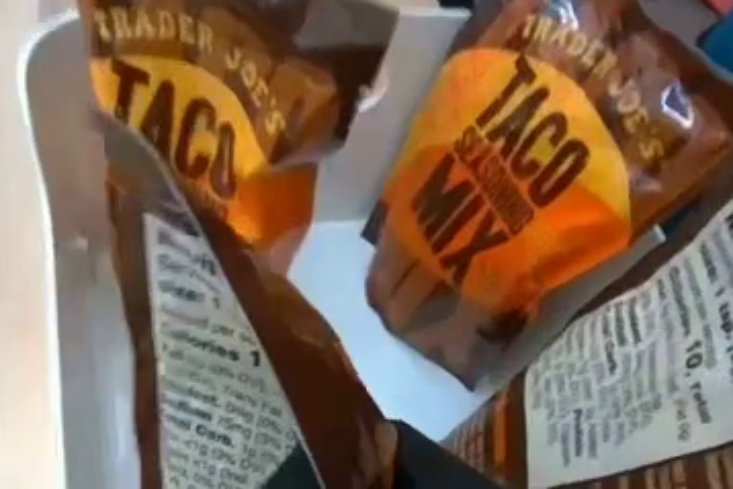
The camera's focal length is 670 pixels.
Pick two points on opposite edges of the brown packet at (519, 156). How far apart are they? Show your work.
True size ≈ 10.9 cm
Opposite edges: (373, 303), (651, 25)
Size in the image = √((651 − 373)² + (303 − 25)²) = 393 px
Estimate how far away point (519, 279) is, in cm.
17.0
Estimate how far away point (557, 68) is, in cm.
15.1
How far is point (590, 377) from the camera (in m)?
0.143
